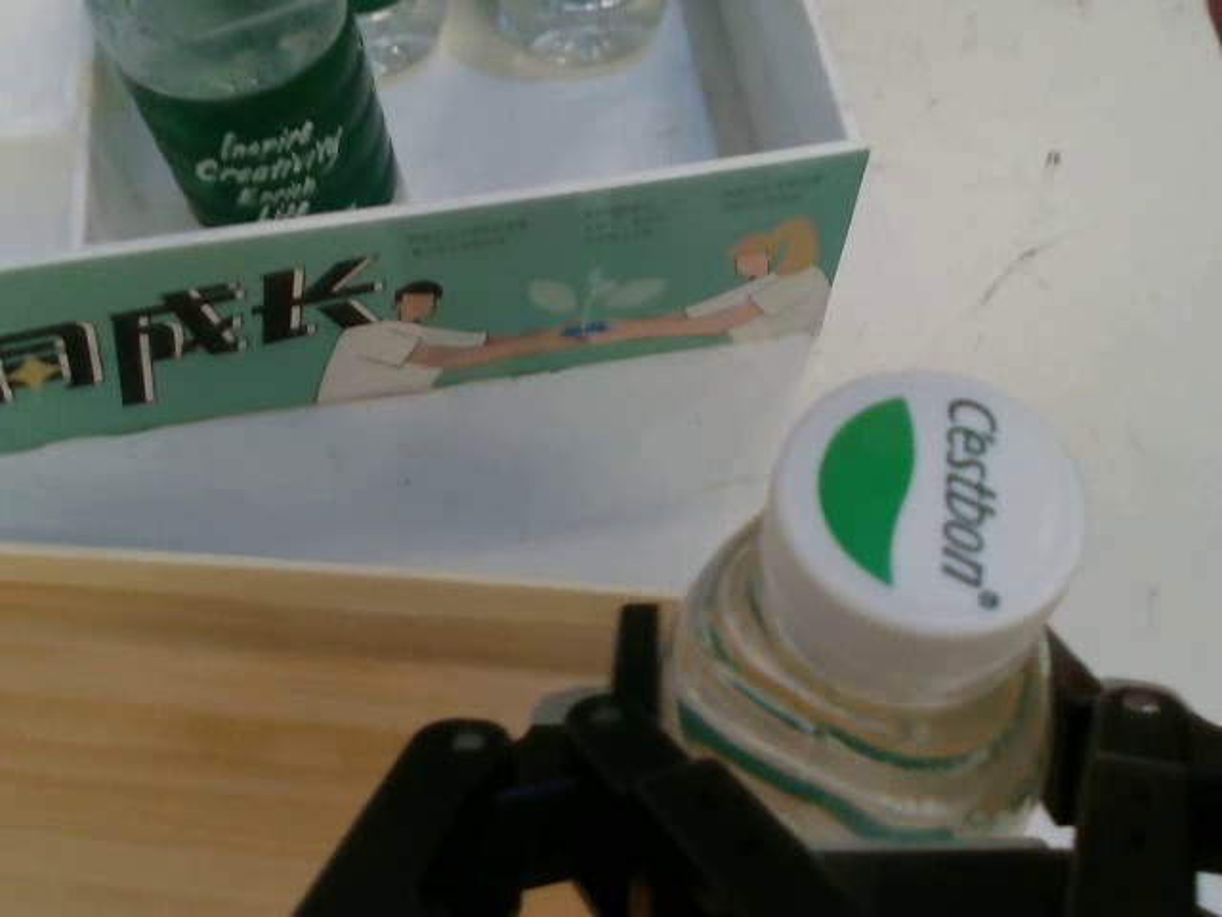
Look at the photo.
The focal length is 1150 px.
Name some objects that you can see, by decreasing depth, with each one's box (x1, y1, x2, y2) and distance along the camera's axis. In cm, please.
1. light wooden board: [0, 554, 628, 917], 30.3 cm
2. white and green box: [0, 0, 867, 451], 29.4 cm
3. green labeled bottle: [86, 0, 399, 225], 28.0 cm

